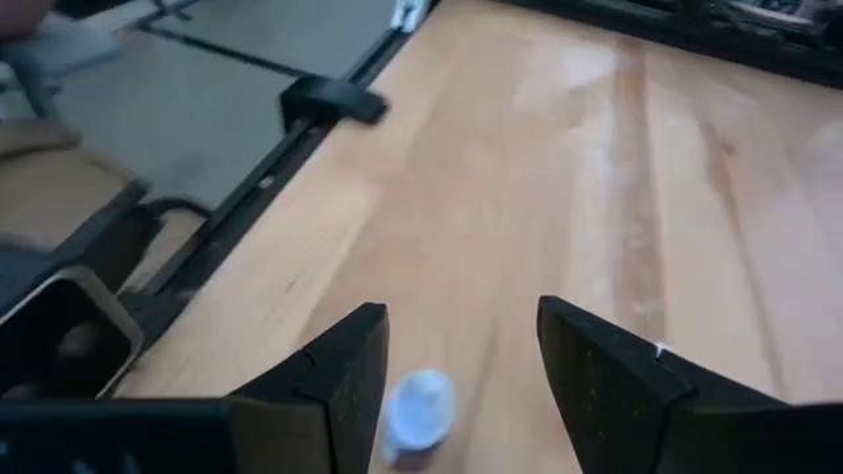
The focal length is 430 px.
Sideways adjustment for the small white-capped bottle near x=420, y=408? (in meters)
Left 0.01m

